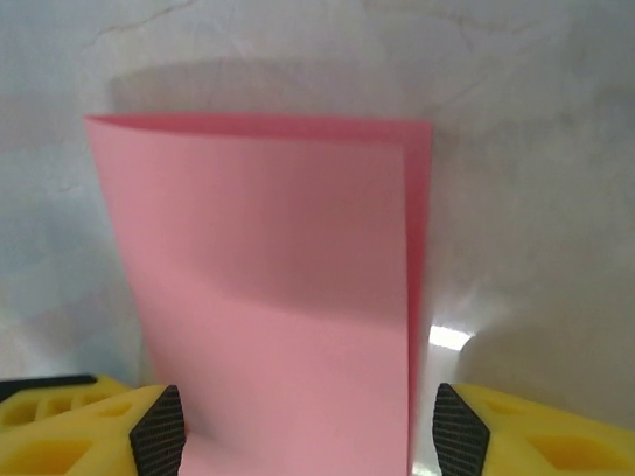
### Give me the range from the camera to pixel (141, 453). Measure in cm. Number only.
7.3

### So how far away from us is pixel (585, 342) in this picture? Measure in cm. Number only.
8.0

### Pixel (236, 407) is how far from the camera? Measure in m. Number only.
0.142

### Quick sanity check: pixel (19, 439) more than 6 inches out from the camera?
No

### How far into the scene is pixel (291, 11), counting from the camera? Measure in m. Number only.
0.089

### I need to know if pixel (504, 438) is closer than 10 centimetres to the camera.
Yes

